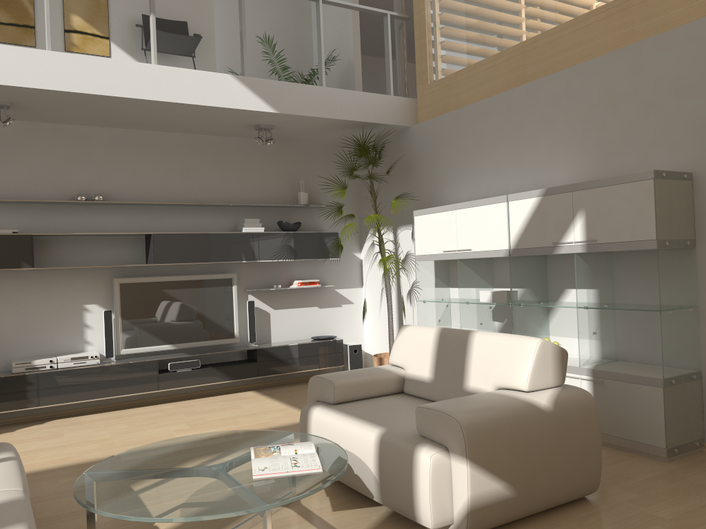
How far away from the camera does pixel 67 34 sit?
18.8 ft

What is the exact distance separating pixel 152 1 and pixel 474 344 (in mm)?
3929

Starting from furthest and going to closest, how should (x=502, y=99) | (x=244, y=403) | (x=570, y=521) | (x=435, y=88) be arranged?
(x=435, y=88), (x=244, y=403), (x=502, y=99), (x=570, y=521)

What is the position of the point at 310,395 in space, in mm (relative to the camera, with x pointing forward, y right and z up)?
(3921, -272, -842)

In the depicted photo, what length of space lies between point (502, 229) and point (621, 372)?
4.58 feet

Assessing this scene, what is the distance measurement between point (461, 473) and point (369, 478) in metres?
0.56

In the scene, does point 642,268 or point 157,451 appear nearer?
point 157,451

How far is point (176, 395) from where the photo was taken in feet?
20.2

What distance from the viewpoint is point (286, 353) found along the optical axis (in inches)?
255

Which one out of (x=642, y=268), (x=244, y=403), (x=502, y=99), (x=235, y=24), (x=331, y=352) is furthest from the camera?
(x=235, y=24)

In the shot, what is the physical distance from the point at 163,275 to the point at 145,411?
1339mm

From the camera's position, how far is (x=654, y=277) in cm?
411

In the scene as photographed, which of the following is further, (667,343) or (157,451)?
(667,343)

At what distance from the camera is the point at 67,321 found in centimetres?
568

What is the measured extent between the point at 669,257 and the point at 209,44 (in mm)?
4945

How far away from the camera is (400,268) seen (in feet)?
21.8

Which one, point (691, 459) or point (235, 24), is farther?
point (235, 24)

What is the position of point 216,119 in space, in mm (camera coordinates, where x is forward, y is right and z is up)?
(5771, -1292, 1370)

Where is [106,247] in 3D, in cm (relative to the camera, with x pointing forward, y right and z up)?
(587, -237, 16)

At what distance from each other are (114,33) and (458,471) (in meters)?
5.34

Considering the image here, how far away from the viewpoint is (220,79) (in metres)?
5.35

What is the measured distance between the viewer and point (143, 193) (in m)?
6.06

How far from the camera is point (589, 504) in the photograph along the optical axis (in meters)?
3.08
